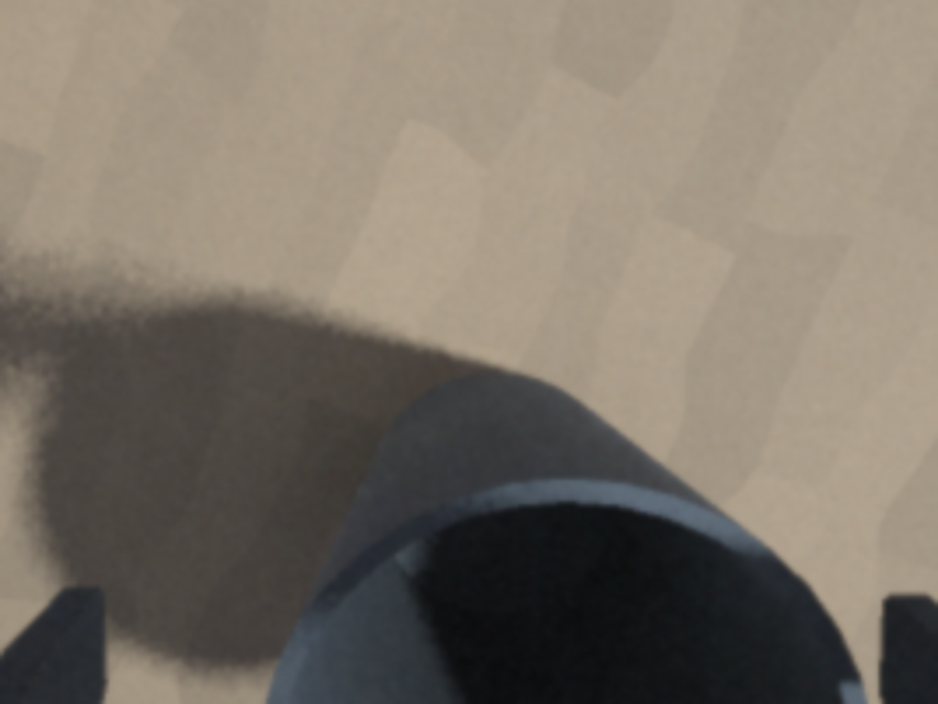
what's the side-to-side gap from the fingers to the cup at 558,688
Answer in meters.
0.020 m to the right
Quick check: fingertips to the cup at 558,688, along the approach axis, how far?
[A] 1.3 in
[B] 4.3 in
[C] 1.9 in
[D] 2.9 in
[D]
